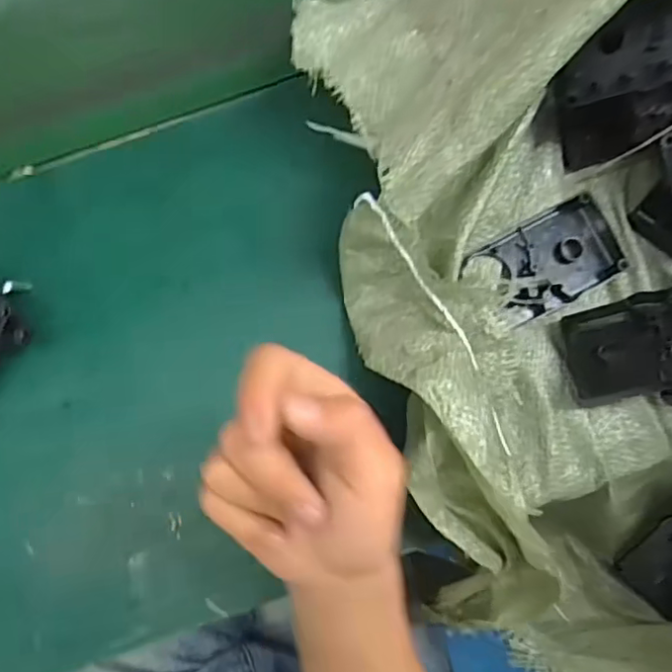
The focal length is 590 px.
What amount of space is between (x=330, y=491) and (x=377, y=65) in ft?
0.874

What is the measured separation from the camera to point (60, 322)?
0.403m

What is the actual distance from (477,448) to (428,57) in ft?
0.745

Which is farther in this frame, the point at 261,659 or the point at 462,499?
the point at 261,659

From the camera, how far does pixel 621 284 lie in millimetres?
451

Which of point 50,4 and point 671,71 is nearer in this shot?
point 671,71

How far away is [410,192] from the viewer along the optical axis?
34.5cm

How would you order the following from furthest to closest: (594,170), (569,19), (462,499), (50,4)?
(50,4)
(594,170)
(462,499)
(569,19)

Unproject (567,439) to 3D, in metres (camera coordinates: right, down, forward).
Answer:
(0.151, 0.073, 0.408)

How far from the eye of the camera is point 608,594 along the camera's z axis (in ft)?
1.645

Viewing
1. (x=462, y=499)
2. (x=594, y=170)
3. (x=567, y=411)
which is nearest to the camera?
(x=462, y=499)

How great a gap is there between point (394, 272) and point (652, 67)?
0.579 ft

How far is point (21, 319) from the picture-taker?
39.3cm

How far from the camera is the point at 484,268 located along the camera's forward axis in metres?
0.429

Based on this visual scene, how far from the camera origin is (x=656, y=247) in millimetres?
448

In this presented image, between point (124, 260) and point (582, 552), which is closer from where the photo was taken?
point (124, 260)

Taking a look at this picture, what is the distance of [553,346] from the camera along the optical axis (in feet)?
1.367

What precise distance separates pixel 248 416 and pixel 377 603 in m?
0.122

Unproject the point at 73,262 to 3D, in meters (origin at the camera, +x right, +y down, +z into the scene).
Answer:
(-0.189, -0.050, 0.416)

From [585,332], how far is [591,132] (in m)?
0.130

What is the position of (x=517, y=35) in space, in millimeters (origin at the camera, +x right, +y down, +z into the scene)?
(87, -144, 337)

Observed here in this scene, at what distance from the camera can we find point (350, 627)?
0.292 m

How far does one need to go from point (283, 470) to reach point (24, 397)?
244mm
